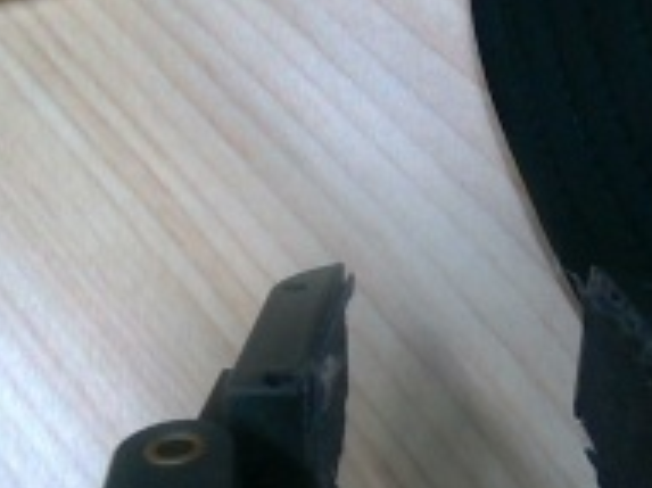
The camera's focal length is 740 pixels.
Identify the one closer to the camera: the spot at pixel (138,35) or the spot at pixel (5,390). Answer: spot at pixel (5,390)
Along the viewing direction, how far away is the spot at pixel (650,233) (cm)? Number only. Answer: 13.4
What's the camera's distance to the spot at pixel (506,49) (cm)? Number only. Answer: 15.1
